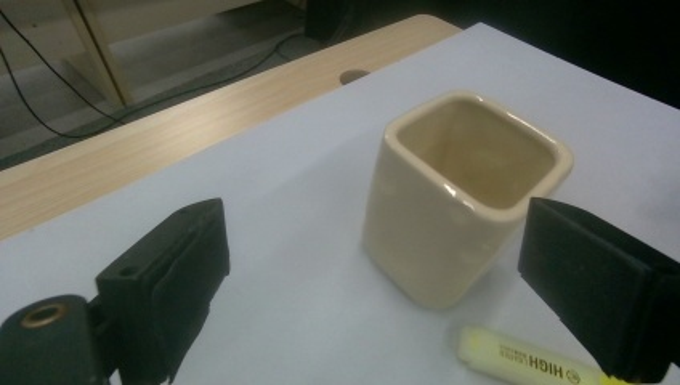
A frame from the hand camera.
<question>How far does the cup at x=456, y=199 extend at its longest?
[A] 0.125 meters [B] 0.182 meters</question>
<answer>[A] 0.125 meters</answer>
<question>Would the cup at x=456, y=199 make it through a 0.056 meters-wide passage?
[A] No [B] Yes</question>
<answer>[A] No</answer>
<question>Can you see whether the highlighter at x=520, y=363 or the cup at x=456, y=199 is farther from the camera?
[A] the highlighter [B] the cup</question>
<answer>[A] the highlighter</answer>
